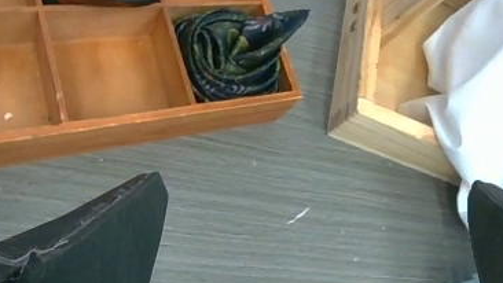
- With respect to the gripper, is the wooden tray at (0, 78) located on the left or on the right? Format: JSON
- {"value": "left"}
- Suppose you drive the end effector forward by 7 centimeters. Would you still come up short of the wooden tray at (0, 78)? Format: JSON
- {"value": true}
